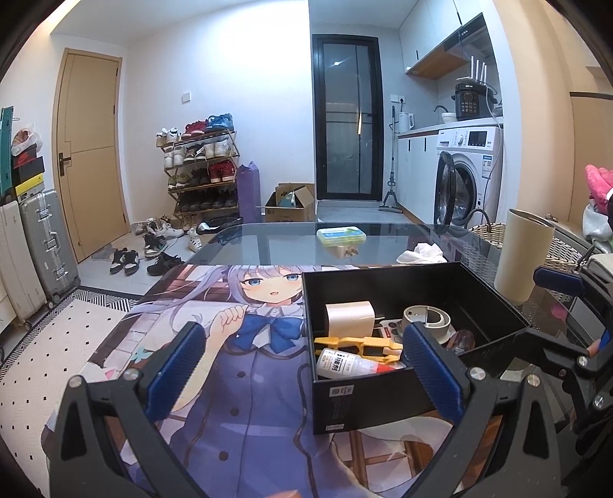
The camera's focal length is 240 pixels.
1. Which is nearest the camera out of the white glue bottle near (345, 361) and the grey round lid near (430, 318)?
the white glue bottle
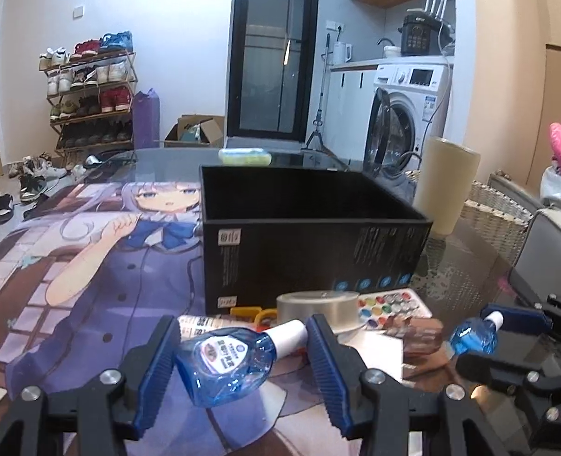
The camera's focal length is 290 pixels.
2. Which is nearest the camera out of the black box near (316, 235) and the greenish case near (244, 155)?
the black box
